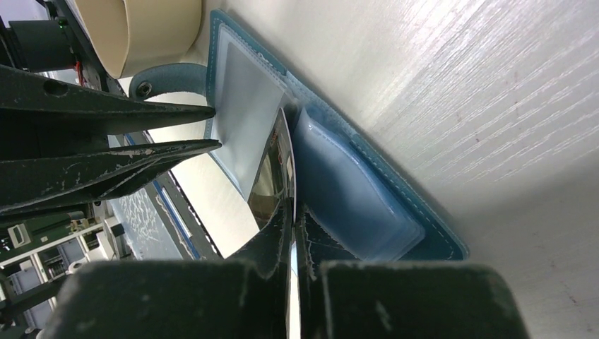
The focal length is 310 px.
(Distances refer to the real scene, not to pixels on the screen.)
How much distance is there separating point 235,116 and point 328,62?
0.071 meters

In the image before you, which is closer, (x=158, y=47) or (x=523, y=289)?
(x=523, y=289)

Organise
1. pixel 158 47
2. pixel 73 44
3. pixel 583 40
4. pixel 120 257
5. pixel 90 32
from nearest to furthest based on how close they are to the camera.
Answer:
pixel 583 40, pixel 158 47, pixel 90 32, pixel 73 44, pixel 120 257

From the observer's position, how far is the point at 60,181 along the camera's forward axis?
0.139 meters

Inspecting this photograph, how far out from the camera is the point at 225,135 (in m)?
0.189

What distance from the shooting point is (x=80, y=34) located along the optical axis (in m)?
0.393

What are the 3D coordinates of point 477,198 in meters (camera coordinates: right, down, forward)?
(0.056, 0.009, 0.096)

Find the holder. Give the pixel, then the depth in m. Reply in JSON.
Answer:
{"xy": [366, 191], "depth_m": 0.116}

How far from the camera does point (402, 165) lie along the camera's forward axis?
112 mm

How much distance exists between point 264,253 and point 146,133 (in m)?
0.332

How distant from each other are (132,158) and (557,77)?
174mm

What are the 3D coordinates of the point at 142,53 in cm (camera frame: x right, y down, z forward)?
(-8.5, -6.4, 16.5)

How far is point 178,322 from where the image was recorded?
0.099 ft

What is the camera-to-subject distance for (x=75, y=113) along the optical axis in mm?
149

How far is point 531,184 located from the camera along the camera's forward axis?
0.274 ft

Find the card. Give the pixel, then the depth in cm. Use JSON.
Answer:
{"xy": [279, 169], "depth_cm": 15.3}

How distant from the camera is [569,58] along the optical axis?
0.069 meters

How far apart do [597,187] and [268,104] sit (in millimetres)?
118

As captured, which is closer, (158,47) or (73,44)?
(158,47)
